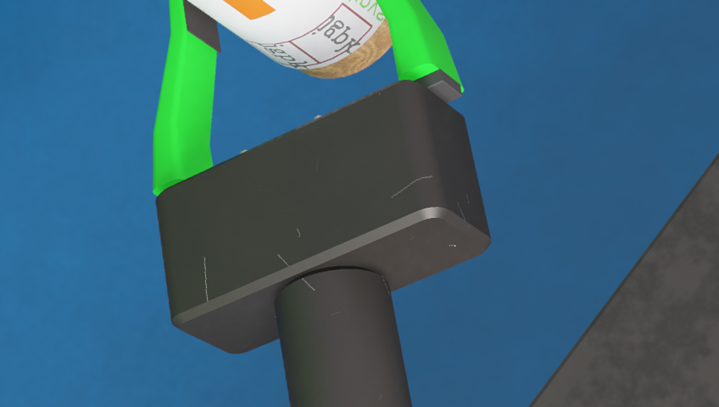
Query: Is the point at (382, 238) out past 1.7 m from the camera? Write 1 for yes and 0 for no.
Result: 0
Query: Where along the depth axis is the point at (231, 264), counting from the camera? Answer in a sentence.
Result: The depth is 0.76 m.
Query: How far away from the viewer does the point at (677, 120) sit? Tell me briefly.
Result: Around 1.79 m.
